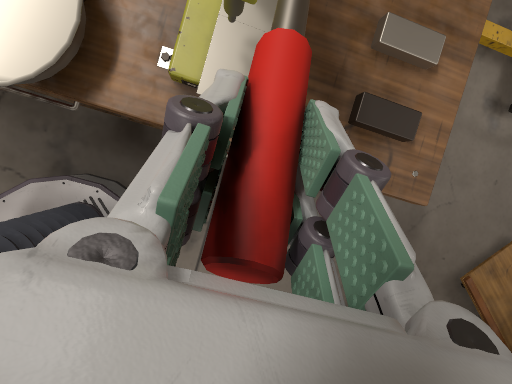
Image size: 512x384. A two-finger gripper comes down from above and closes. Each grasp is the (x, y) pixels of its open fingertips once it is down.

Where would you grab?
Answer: [[375, 142], [393, 97]]

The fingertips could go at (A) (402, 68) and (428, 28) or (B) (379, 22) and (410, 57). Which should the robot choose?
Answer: A

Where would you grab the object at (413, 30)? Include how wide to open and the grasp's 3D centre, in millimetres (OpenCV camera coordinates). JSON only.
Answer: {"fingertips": [[388, 65], [397, 13]], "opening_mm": 85, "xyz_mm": [229, -255, 504]}

